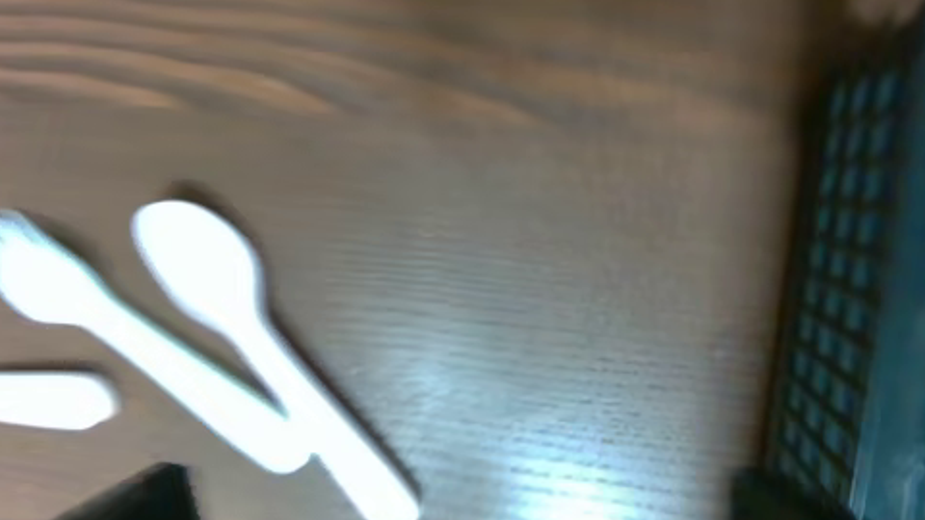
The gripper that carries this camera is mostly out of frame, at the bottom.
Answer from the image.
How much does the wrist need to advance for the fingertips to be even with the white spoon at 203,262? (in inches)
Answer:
about 6.0 in
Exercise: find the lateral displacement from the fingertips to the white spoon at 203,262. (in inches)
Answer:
3.8 in left
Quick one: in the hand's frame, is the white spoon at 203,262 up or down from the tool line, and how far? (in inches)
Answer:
1.2 in down
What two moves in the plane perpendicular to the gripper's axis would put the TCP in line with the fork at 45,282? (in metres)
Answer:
0.166 m left and 0.041 m down
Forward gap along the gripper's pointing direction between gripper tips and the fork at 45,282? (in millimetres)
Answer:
about 155 mm
